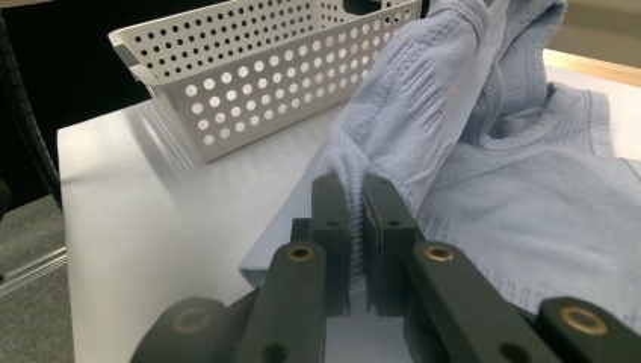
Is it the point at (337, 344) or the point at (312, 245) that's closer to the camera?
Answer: The point at (312, 245).
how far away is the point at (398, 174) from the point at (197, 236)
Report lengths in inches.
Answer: About 6.6 inches.
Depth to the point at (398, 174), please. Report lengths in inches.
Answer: About 4.8 inches.
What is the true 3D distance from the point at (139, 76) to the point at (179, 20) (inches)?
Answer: About 7.4 inches.
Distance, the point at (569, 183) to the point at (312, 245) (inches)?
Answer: About 9.0 inches.
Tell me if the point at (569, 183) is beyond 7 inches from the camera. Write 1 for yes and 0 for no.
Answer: 1
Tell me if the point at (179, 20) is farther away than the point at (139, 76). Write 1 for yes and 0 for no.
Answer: 1
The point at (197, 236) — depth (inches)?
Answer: About 9.3 inches.
